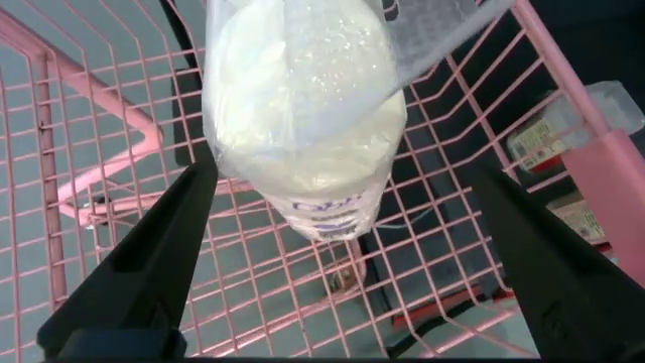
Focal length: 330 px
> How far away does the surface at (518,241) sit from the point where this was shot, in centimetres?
Around 9.8 cm
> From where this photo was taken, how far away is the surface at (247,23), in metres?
Around 0.114 m
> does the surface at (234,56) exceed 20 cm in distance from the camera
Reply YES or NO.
NO
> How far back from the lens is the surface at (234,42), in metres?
Around 0.115 m
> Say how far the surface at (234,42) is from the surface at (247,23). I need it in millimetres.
Around 8 mm
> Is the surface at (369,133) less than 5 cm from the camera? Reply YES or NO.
NO
